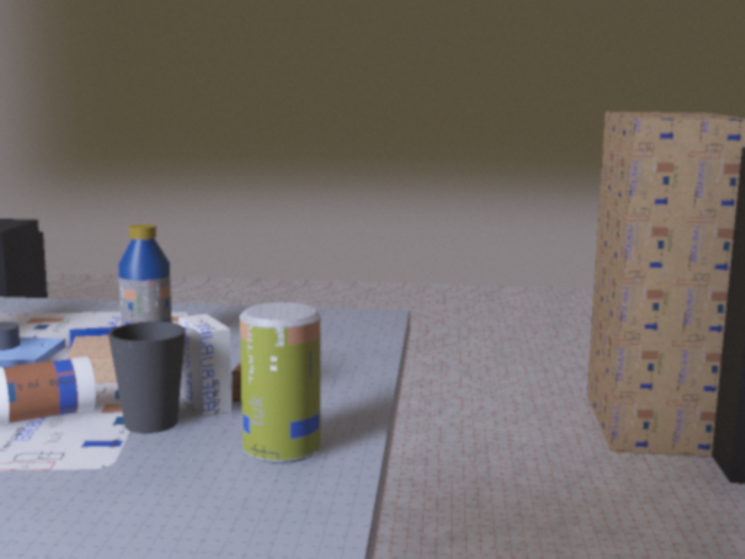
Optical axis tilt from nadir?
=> About 77 deg.
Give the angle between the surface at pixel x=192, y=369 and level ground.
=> About 90 deg.
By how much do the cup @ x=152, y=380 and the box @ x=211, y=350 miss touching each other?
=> About 0.5 inches.
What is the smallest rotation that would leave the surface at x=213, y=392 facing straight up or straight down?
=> About 90 deg.
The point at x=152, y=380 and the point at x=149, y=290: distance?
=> About 10.0 inches.
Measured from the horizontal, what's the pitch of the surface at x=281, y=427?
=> About 90 deg.
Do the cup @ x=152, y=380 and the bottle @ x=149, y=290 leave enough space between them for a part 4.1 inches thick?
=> Yep.
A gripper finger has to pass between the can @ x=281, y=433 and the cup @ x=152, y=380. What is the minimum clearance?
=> About 2.7 inches.
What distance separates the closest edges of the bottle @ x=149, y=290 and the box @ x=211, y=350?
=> About 6.3 inches.
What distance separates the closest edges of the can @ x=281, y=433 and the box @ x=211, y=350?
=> About 2.8 inches.
